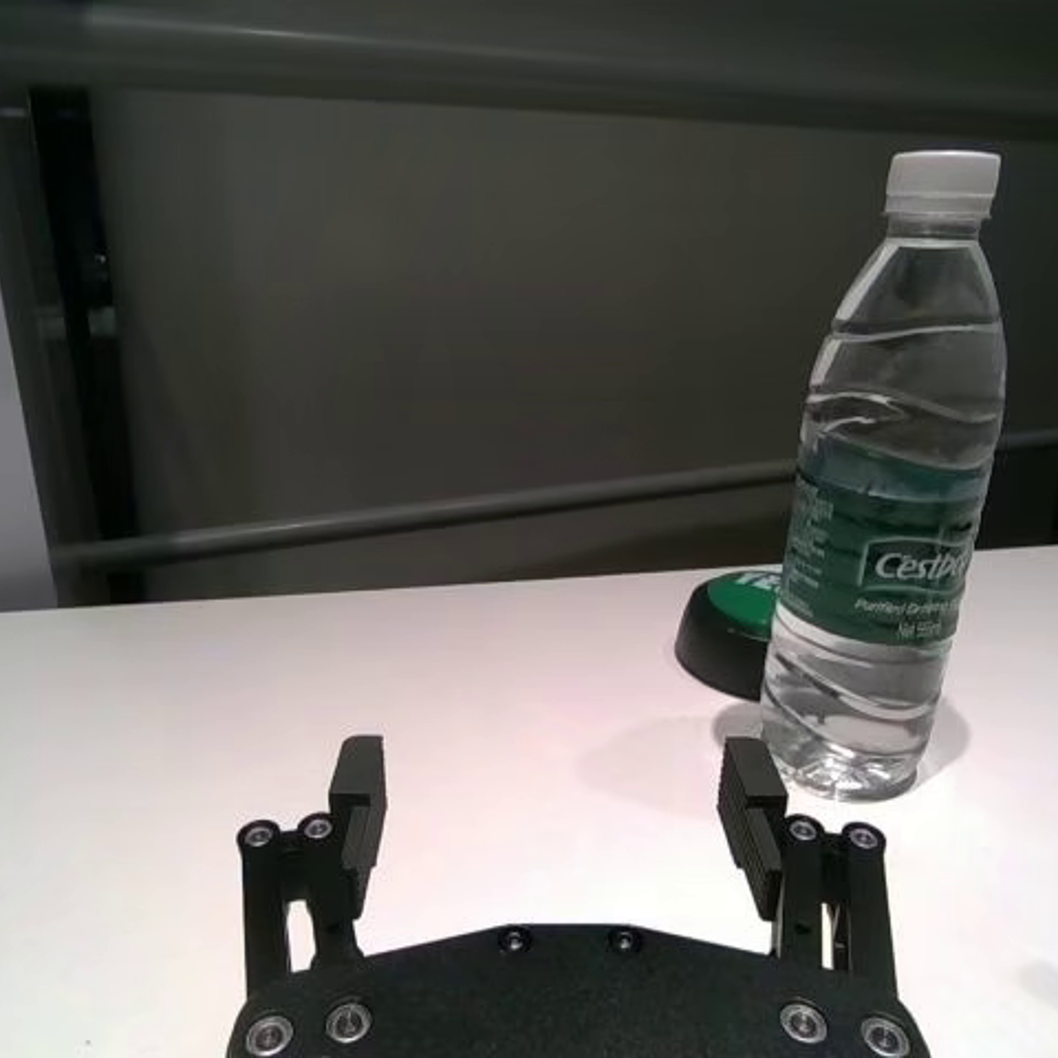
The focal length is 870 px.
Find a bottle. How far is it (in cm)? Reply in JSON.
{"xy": [900, 428], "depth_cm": 26.7}
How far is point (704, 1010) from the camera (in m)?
0.097
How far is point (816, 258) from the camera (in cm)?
100.5
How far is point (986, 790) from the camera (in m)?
0.319
